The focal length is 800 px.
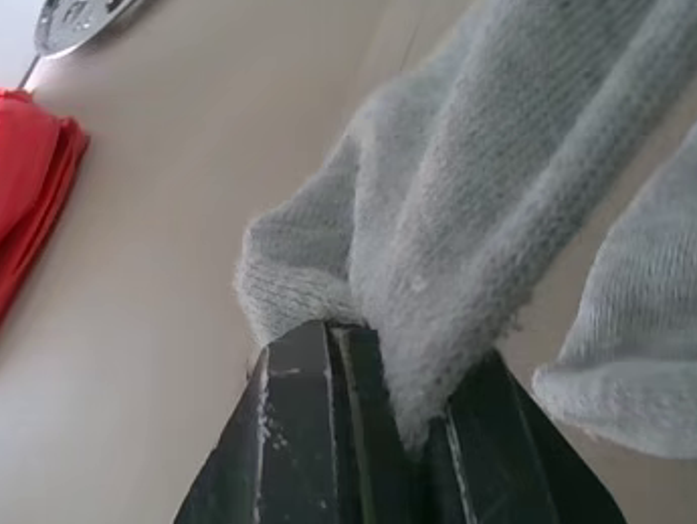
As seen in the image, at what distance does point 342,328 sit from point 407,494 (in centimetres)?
2.0

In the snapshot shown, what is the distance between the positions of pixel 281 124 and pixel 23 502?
0.18 m

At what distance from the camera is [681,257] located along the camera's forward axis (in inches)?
5.97

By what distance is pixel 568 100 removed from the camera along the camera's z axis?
0.235 ft

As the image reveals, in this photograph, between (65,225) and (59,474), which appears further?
(65,225)

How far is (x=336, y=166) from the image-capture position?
0.13 m

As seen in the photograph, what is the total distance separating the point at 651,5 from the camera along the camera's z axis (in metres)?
0.07

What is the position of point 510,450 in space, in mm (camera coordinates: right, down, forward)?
(13, 15, 64)

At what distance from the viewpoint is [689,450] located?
0.441 ft

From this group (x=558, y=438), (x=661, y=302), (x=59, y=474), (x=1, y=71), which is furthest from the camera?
(x=1, y=71)

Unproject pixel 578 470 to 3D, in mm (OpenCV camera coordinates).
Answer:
(19, 17, 65)

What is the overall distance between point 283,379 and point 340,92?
0.24m

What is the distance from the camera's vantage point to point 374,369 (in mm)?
71

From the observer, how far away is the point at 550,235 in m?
0.07

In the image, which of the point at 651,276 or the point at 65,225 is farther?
the point at 65,225

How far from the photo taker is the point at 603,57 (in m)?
0.07

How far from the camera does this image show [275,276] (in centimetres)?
9.6

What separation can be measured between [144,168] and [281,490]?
34.5 centimetres

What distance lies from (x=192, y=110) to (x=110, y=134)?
8.5 cm

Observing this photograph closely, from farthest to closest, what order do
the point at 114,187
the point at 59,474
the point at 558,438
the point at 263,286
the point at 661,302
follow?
1. the point at 114,187
2. the point at 59,474
3. the point at 661,302
4. the point at 263,286
5. the point at 558,438

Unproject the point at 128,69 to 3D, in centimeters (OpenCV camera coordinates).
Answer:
(-13.1, -11.4, 46.8)

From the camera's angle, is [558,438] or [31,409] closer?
[558,438]

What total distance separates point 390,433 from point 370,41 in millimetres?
253
